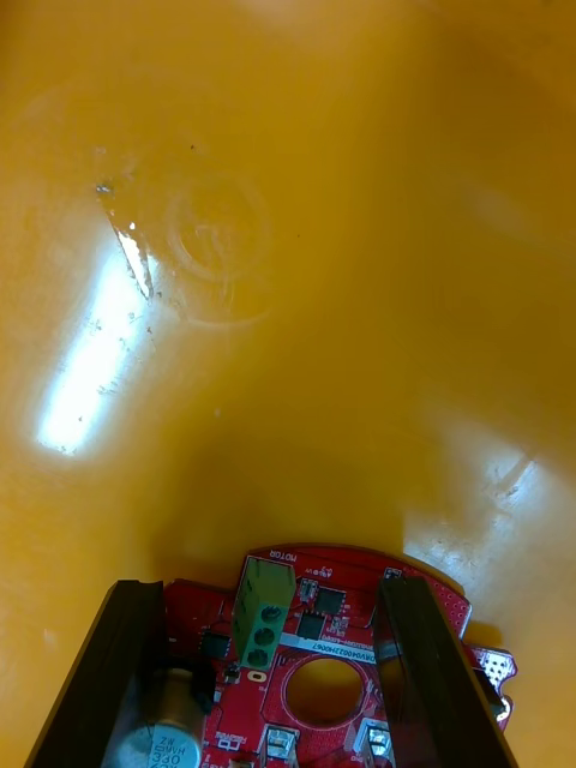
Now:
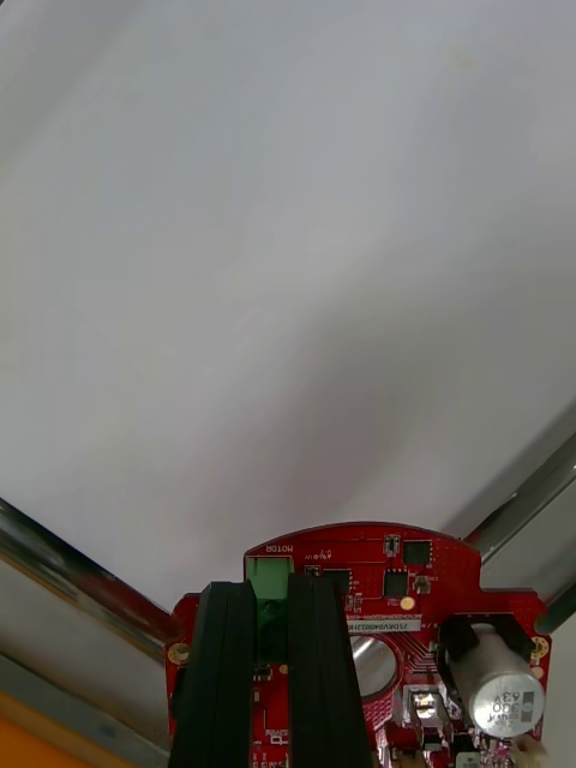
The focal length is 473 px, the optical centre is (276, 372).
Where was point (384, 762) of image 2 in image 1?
out of view
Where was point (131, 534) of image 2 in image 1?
out of view
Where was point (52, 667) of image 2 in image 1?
out of view
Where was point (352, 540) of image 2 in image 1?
moved
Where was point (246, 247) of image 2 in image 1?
out of view
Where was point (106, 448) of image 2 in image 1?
out of view
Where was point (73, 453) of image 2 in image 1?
out of view
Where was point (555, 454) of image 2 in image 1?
out of view
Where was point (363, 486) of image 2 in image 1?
out of view
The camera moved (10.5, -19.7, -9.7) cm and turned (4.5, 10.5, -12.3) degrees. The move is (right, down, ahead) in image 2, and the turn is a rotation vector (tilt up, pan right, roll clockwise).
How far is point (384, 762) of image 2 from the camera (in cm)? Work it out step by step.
Match in image 1: out of view, so can't triangulate
Estimated depth ≈ 11.4 cm
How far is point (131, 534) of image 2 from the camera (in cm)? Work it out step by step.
Match in image 1: out of view, so can't triangulate
Estimated depth ≈ 15.6 cm
